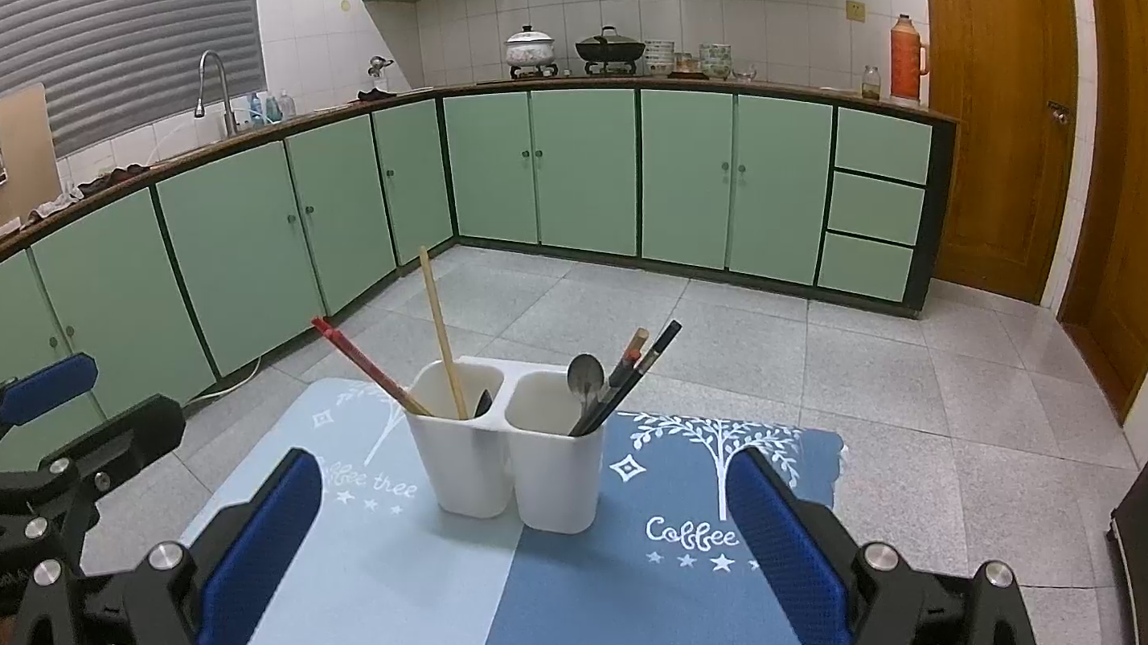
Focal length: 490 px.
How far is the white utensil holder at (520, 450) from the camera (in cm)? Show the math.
Actual size ≈ 14.1 cm
Edges: (411, 431), (600, 454)
Apparent size = √((600 − 411)² + (454 − 431)²) = 190 px
Distance from the camera = focal length × actual size ÷ apparent size = 490 × 14.1 ÷ 190 = 36.4 cm
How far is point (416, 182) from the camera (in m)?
2.118
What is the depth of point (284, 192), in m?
1.507
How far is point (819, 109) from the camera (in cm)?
135.6
